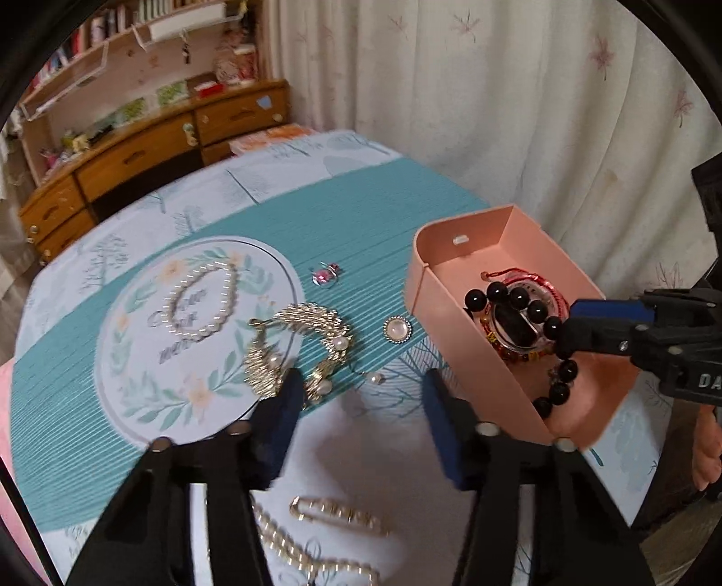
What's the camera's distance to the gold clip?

0.116 metres

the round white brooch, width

0.019 metres

